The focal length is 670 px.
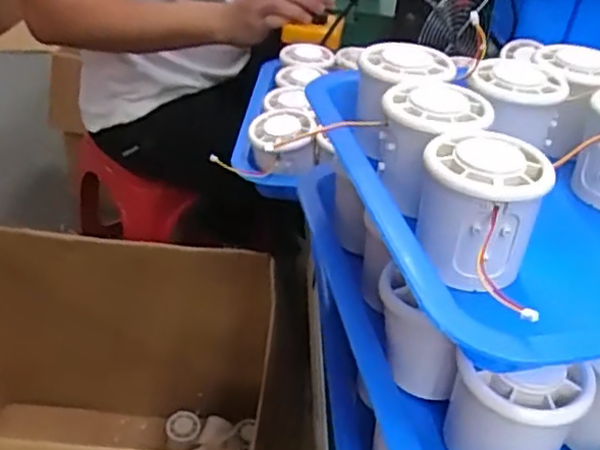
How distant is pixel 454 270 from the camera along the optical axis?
303 mm

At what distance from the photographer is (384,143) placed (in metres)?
0.36

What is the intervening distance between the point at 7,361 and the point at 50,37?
0.53 meters

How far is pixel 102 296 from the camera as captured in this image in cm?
103.4

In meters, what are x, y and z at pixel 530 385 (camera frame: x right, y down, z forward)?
(0.094, 0.066, 0.272)

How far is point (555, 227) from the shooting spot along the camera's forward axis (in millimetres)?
430

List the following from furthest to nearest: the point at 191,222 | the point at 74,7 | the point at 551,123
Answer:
the point at 191,222 > the point at 74,7 > the point at 551,123

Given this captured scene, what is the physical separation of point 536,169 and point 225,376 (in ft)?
2.91

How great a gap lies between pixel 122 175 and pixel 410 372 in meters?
0.90

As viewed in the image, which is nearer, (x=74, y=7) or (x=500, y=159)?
(x=500, y=159)

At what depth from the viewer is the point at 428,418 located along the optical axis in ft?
1.07

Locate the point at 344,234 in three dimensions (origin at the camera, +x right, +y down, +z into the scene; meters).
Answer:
(0.028, 0.006, 0.422)

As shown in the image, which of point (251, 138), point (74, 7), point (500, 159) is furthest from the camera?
point (74, 7)

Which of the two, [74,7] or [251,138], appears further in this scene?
[74,7]

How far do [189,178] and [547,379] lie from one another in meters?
0.87

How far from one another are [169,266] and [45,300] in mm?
208

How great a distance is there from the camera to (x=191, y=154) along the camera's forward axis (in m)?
1.11

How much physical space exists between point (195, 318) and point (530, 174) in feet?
2.66

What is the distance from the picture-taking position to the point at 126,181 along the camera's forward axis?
1149 mm

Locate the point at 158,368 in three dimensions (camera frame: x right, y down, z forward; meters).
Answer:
(-0.229, 0.232, 1.106)

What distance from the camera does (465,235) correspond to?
11.56 inches

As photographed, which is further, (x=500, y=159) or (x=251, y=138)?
(x=251, y=138)

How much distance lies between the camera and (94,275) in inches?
40.09
